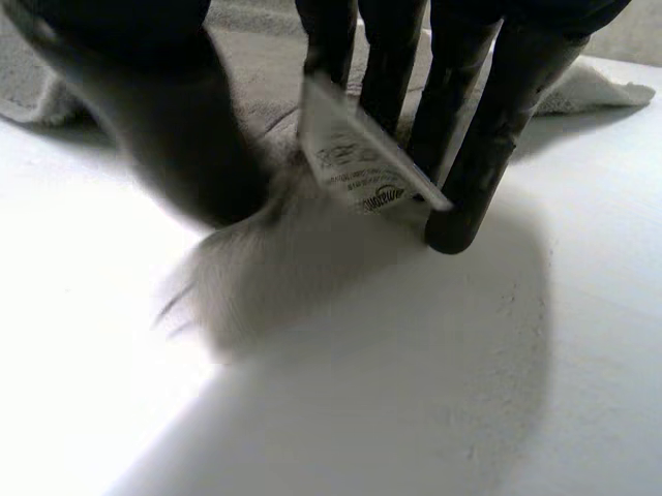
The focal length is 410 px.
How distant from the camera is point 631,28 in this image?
49.4 cm

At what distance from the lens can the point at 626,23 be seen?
0.494 m

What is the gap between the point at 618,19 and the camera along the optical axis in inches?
19.55

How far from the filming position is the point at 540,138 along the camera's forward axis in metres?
0.366
